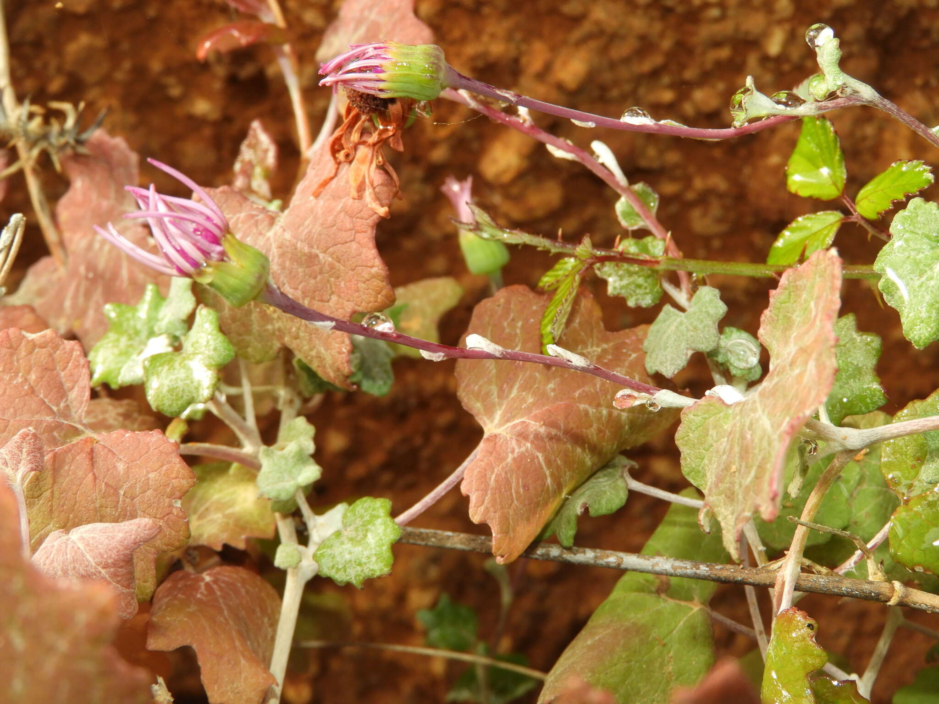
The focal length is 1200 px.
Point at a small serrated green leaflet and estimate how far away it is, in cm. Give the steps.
Location: (188, 367)
Edges: (156, 410), (218, 314)
Size in the image = sqrt((218 - 156)^2 + (410 - 314)^2) = 114 px
Actual size: about 2.2 cm
Depth = focal length * actual size / size in the image = 1200 * 2.2 / 114 = 23.2 cm
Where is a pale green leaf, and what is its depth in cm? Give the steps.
Location: (360, 543)
Edges: (333, 580), (390, 502)
Size in the image = sqrt((390 - 333)^2 + (580 - 502)^2) = 97 px
Actual size: about 1.8 cm
Depth = focal length * actual size / size in the image = 1200 * 1.8 / 97 = 22.3 cm
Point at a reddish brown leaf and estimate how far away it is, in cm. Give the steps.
Location: (774, 407)
Edges: (726, 545), (836, 252)
Size in the image = sqrt((836 - 726)^2 + (545 - 252)^2) = 313 px
Actual size: about 4.8 cm
Depth = focal length * actual size / size in the image = 1200 * 4.8 / 313 = 18.4 cm
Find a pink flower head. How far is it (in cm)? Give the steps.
Location: (174, 228)
Edges: (95, 225), (222, 239)
Size in the image = sqrt((222 - 95)^2 + (239 - 225)^2) = 128 px
Actual size: about 2.1 cm
Depth = focal length * actual size / size in the image = 1200 * 2.1 / 128 = 19.7 cm
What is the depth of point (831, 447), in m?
0.200
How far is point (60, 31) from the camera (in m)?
0.302
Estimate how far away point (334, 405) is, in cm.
33.9
